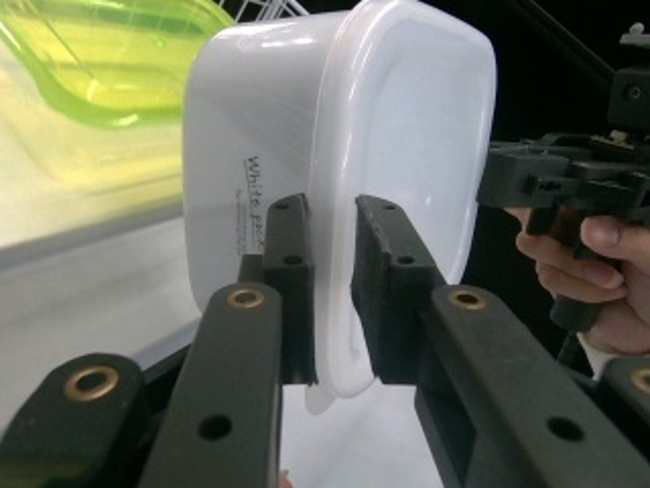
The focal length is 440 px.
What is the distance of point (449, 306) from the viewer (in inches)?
2.92

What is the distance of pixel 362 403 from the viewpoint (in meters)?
0.47

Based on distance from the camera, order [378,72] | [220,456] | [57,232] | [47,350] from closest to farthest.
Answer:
[220,456]
[378,72]
[57,232]
[47,350]

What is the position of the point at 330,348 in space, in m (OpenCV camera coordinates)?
(0.001, 0.029, 0.123)

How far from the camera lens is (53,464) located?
0.04 meters

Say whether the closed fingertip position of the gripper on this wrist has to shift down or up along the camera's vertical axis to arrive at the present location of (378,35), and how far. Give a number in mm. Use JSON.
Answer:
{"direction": "up", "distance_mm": 49}

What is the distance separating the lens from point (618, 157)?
238mm

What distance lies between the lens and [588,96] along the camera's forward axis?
1.00 meters

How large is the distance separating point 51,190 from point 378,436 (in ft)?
1.30

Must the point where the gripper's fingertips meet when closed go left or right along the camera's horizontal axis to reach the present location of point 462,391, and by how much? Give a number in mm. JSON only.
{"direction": "right", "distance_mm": 20}

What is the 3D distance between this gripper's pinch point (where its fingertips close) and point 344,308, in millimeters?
31

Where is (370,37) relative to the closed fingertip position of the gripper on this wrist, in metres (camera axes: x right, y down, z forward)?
(0.012, -0.047, 0.003)

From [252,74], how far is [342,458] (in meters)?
0.38

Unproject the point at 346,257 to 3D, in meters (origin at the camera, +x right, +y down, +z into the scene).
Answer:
(0.006, 0.004, 0.122)

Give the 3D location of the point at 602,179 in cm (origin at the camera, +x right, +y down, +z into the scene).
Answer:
(12.7, -2.9, 20.8)

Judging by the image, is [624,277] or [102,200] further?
[624,277]

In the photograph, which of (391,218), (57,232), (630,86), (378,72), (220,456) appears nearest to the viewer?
(220,456)

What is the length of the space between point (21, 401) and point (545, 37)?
3.849ft

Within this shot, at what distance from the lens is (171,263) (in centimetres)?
42.7

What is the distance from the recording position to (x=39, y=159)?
180 mm

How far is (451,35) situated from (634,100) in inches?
6.10

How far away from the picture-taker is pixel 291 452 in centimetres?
38.9

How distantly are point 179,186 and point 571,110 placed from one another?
1061 millimetres

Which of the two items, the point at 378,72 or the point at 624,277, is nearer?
the point at 378,72

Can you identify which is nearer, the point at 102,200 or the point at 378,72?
the point at 378,72

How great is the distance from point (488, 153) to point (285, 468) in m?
0.31

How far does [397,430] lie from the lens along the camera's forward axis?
0.48 meters
